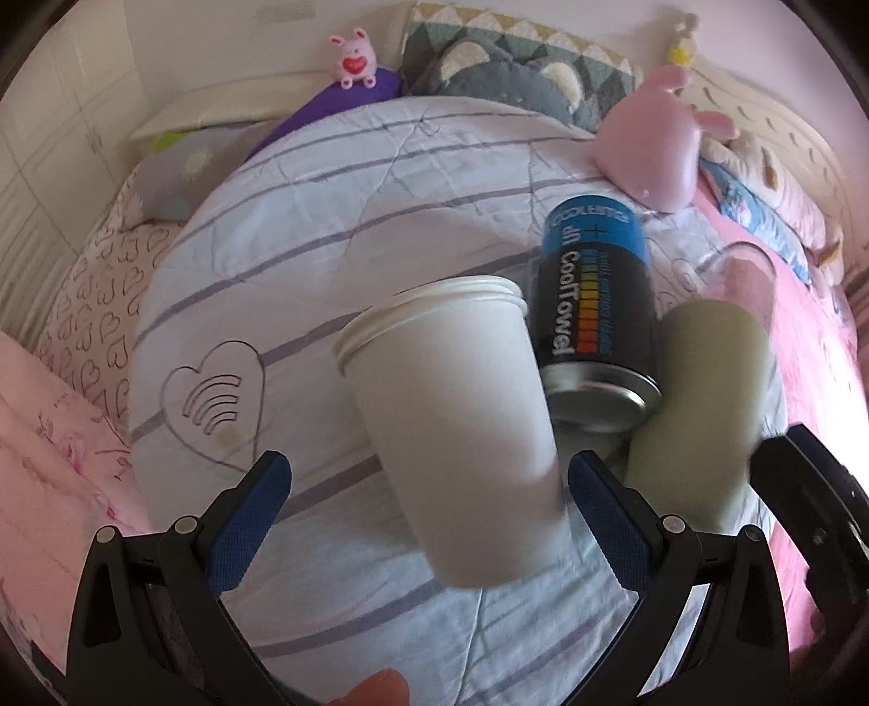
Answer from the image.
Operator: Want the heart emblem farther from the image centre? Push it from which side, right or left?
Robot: right
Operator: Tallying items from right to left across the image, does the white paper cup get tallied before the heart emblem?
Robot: yes
